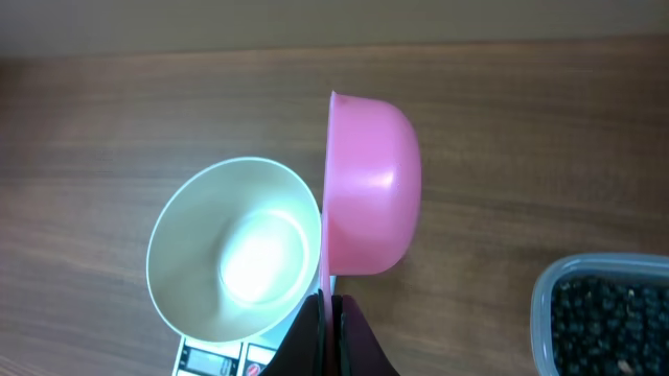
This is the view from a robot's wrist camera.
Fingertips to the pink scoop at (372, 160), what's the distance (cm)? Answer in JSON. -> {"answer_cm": 4.4}
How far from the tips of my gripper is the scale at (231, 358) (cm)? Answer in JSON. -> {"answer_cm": 29.5}
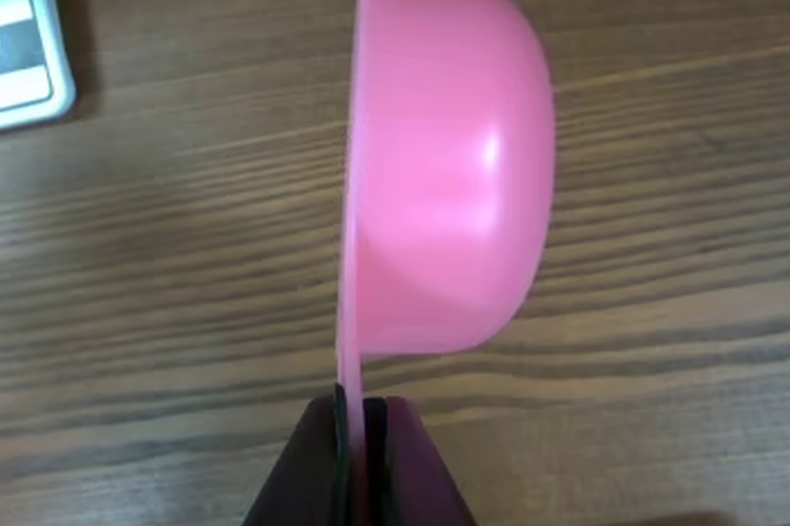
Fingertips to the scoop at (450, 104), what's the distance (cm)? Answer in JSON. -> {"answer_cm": 4.5}
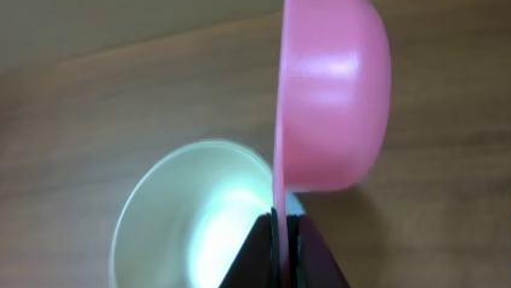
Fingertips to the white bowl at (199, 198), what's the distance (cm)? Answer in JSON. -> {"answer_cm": 33.3}
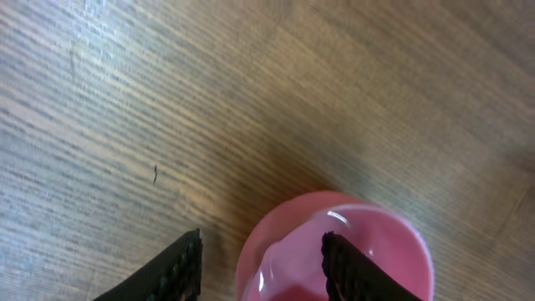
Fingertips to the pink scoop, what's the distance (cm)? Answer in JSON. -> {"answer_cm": 2.4}
